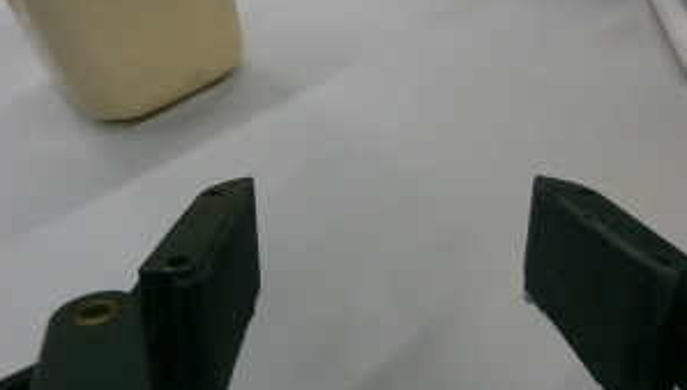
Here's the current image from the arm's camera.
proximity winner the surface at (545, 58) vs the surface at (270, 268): the surface at (270, 268)
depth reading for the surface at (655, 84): 236 mm
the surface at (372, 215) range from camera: 189 mm
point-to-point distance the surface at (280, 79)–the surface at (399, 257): 124 mm
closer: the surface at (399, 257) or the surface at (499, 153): the surface at (399, 257)
